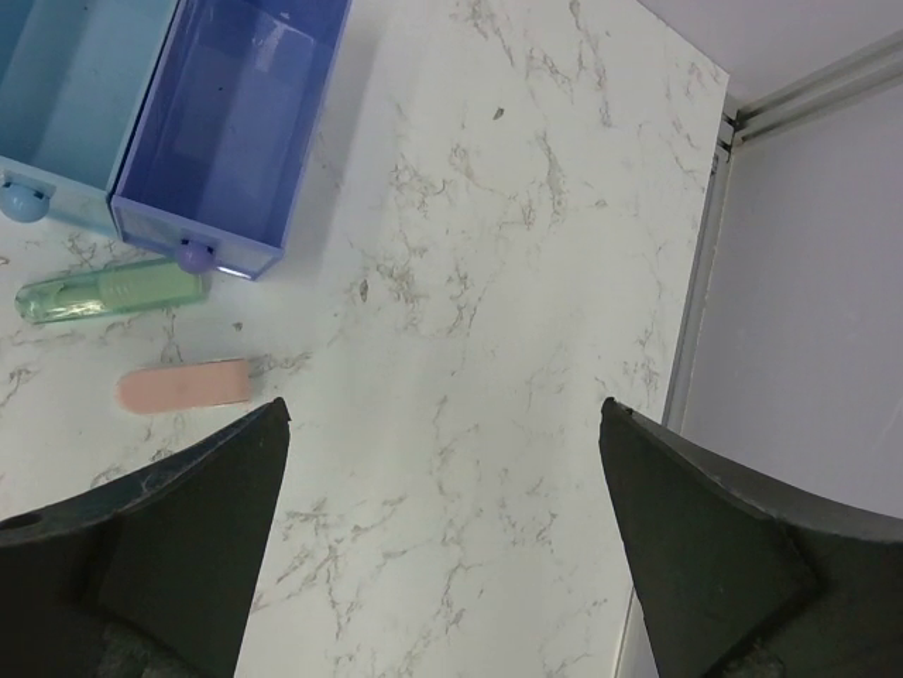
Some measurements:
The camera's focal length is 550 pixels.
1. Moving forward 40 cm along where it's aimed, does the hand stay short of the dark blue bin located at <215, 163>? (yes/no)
No
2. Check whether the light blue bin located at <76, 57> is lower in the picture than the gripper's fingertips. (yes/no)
No
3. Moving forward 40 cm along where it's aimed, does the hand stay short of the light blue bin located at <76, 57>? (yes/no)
No
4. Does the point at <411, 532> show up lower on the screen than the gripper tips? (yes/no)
Yes
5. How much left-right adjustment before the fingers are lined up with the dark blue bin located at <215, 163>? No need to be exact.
Left: 13 cm
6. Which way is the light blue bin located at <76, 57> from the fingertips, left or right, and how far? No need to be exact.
Left: 20 cm
